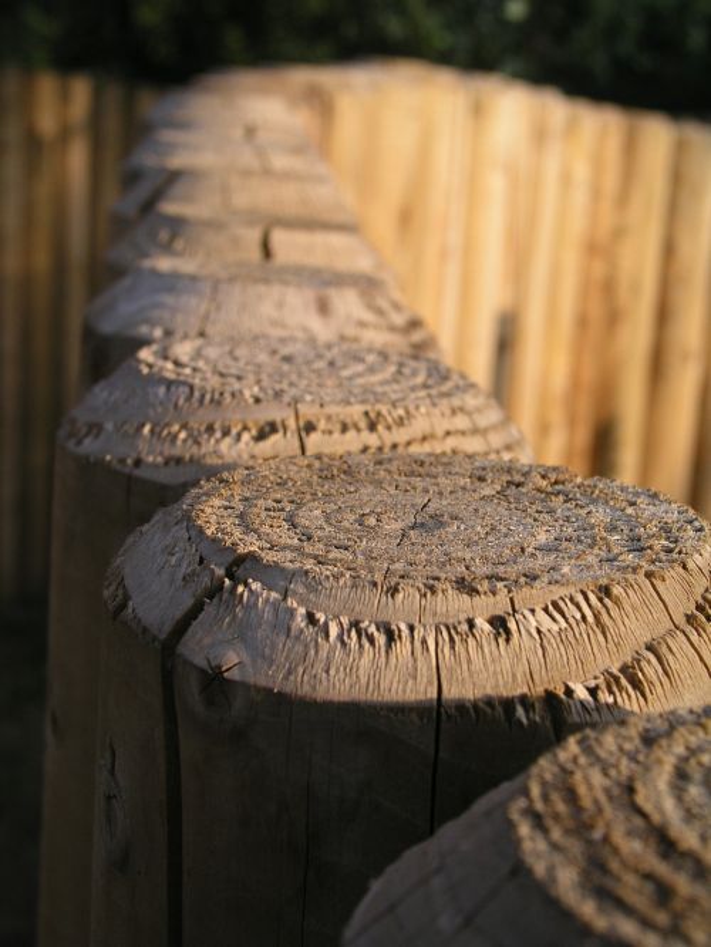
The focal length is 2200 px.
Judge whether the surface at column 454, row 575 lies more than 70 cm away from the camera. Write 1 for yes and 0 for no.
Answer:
0
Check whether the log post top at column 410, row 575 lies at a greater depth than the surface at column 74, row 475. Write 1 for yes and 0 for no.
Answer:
0
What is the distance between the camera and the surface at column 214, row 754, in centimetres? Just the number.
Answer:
39.9
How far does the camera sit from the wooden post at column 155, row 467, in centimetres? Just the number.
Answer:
49.8
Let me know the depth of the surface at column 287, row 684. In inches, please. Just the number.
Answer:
15.3
